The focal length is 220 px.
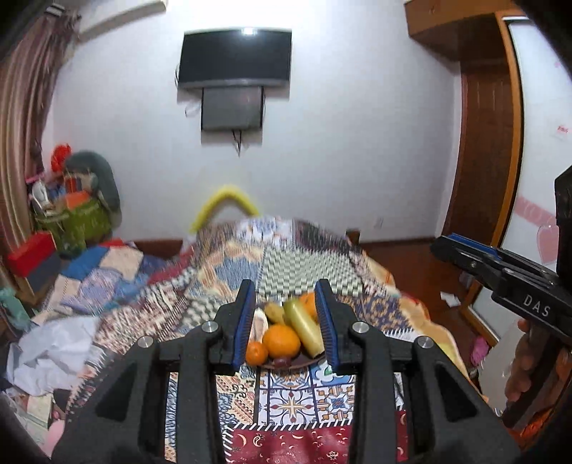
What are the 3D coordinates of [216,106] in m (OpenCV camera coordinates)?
(-0.439, -0.773, 1.160)

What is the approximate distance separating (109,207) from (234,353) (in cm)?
175.6

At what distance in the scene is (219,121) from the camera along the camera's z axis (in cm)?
120.6

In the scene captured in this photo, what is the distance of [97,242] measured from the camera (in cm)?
114.0

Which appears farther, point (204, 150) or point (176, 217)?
point (176, 217)

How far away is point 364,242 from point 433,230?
0.94 metres

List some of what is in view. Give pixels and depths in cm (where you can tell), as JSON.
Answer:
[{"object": "TV", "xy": [234, 57], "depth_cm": 104.3}, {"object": "bed", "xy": [200, 286], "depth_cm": 48.8}, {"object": "green basket", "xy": [77, 221]}, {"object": "wooden wardrobe", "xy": [490, 143]}, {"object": "long yellow-green fruit", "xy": [306, 328], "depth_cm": 32.3}]

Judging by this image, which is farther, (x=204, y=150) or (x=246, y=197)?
(x=246, y=197)

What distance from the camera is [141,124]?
1.15 metres

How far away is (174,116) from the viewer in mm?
1189

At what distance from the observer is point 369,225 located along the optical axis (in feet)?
5.99

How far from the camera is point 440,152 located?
1.64m

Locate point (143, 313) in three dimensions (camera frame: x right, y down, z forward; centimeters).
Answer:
(-29.4, 17.0, 36.0)

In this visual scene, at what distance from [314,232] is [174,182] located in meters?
1.12

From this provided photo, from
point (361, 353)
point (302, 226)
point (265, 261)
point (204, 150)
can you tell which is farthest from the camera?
point (204, 150)

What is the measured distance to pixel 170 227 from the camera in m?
1.50

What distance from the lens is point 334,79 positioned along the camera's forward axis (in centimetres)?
126.5

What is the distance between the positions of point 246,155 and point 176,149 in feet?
1.64
